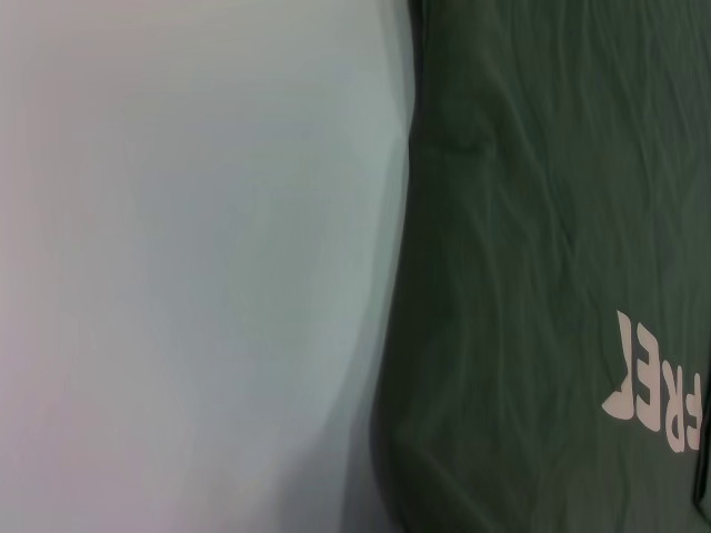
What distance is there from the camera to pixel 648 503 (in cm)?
33.5

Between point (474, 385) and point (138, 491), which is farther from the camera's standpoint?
point (474, 385)

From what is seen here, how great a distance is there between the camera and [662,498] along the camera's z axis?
0.350 metres

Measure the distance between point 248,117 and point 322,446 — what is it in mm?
88

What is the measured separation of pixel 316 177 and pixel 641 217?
0.830 ft

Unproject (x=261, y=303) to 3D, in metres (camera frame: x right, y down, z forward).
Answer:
(-0.021, 0.008, 0.168)

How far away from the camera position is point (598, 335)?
31.0 centimetres

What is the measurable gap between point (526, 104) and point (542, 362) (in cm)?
10.8

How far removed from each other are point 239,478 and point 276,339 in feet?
0.112

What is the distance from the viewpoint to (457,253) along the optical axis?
0.215 meters

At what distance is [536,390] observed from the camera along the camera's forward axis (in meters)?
0.254

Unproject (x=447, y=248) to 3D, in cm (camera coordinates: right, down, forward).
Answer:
(3.2, -0.7, 21.5)

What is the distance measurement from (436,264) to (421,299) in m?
0.012

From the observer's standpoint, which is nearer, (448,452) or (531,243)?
(448,452)

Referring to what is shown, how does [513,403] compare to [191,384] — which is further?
[513,403]

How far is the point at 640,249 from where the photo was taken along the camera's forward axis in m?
0.368

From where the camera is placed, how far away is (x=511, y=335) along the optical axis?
0.784ft

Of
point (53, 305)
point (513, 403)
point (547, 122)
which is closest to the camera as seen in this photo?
point (53, 305)

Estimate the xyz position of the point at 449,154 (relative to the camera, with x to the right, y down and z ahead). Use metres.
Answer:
(0.034, -0.039, 0.228)

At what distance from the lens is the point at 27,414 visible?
0.124 meters

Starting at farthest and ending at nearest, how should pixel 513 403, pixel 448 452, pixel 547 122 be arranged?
pixel 547 122 > pixel 513 403 > pixel 448 452

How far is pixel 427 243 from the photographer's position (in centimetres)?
21.5
